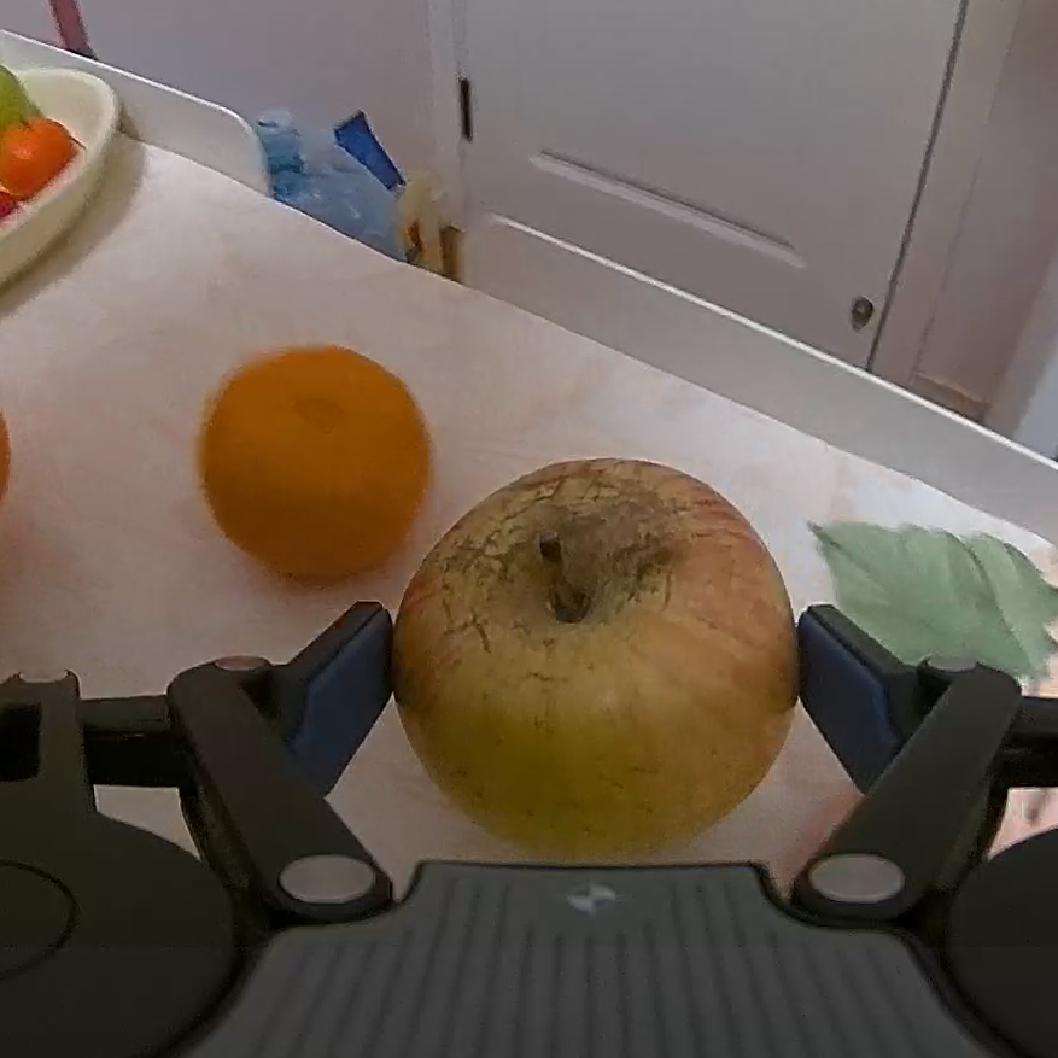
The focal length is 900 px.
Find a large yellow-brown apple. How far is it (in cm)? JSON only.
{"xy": [592, 665], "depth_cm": 11.5}
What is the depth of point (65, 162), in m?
0.337
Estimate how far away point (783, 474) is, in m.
0.240
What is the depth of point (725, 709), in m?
0.115
